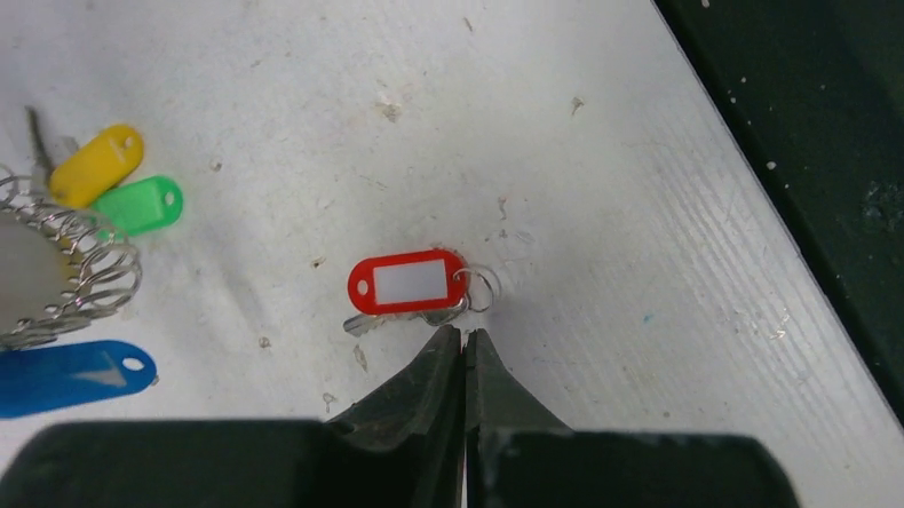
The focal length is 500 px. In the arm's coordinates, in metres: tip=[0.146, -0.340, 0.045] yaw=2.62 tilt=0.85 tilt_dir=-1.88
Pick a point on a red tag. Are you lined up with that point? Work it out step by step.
Red tag: pixel (406, 283)
Going straight down, the gripper lands at: (492, 320)
Error right in the picture ≈ -0.032 m
Error up in the picture ≈ 0.014 m
Picture right, in the arm's axes = (cos(yaw), sin(yaw)) = (cos(2.62), sin(2.62)) = (-0.867, 0.498)
Picture up, in the arm's axes = (-sin(yaw), cos(yaw)) = (-0.498, -0.867)
Move = error right × picture right + error up × picture up = -0.032 × (-0.867, 0.498) + 0.014 × (-0.498, -0.867) = (0.021, -0.028) m
New position = tip + move = (0.146, -0.340) + (0.021, -0.028) = (0.167, -0.368) m
Distance to move = √(0.021² + (-0.028)²) = 0.035 m
Lined up (within 0.02 m)? 0.035 ≥ 0.02, so no
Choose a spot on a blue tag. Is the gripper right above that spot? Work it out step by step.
Blue tag: pixel (69, 375)
Going straight down, the gripper lands at: (492, 320)
Error right in the picture ≈ -0.103 m
Error up in the picture ≈ -0.010 m
Picture right, in the arm's axes = (cos(yaw), sin(yaw)) = (cos(2.62), sin(2.62)) = (-0.867, 0.498)
Picture up, in the arm's axes = (-sin(yaw), cos(yaw)) = (-0.498, -0.867)
Move = error right × picture right + error up × picture up = -0.103 × (-0.867, 0.498) + (-0.010) × (-0.498, -0.867) = (0.094, -0.043) m
New position = tip + move = (0.146, -0.340) + (0.094, -0.043) = (0.240, -0.383) m
Distance to move = √(0.094² + (-0.043)²) = 0.103 m
Lined up (within 0.02 m)? 0.103 ≥ 0.02, so no
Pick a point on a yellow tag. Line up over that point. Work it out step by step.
Yellow tag: pixel (98, 165)
Going straight down, the gripper lands at: (492, 320)
Error right in the picture ≈ -0.175 m
Error up in the picture ≈ 0.063 m
Picture right, in the arm's axes = (cos(yaw), sin(yaw)) = (cos(2.62), sin(2.62)) = (-0.867, 0.498)
Picture up, in the arm's axes = (-sin(yaw), cos(yaw)) = (-0.498, -0.867)
Move = error right × picture right + error up × picture up = -0.175 × (-0.867, 0.498) + 0.063 × (-0.498, -0.867) = (0.120, -0.142) m
New position = tip + move = (0.146, -0.340) + (0.120, -0.142) = (0.266, -0.482) m
Distance to move = √(0.120² + (-0.142)²) = 0.186 m
Already lined up (within 0.02 m)? 0.186 ≥ 0.02, so no
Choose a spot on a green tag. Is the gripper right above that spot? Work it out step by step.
Green tag: pixel (141, 204)
Going straight down, the gripper lands at: (492, 320)
Error right in the picture ≈ -0.155 m
Error up in the picture ≈ 0.046 m
Picture right, in the arm's axes = (cos(yaw), sin(yaw)) = (cos(2.62), sin(2.62)) = (-0.867, 0.498)
Picture up, in the arm's axes = (-sin(yaw), cos(yaw)) = (-0.498, -0.867)
Move = error right × picture right + error up × picture up = -0.155 × (-0.867, 0.498) + 0.046 × (-0.498, -0.867) = (0.111, -0.117) m
New position = tip + move = (0.146, -0.340) + (0.111, -0.117) = (0.257, -0.457) m
Distance to move = √(0.111² + (-0.117)²) = 0.161 m
Lined up (within 0.02 m)? 0.161 ≥ 0.02, so no
